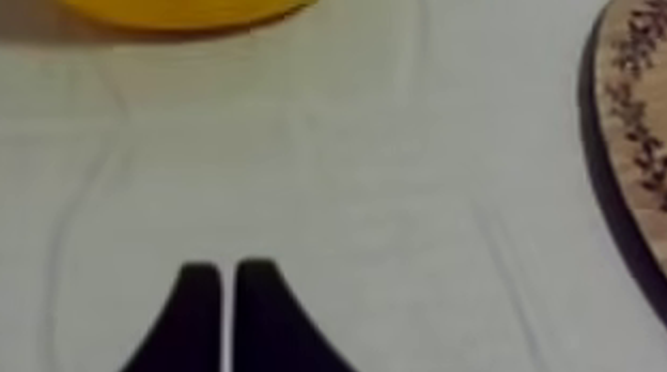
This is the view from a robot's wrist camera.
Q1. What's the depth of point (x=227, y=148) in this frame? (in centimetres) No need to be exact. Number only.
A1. 34

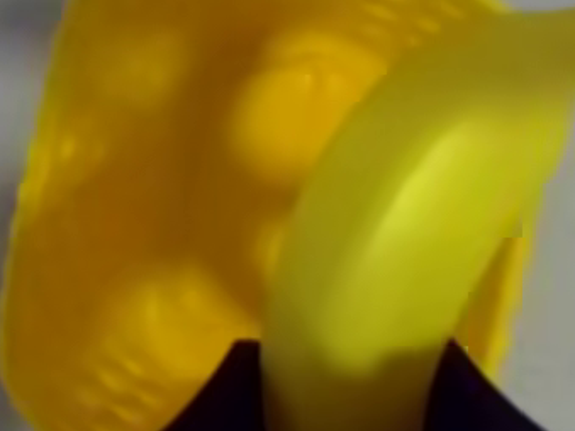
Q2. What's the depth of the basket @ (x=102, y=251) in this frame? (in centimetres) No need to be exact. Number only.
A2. 29

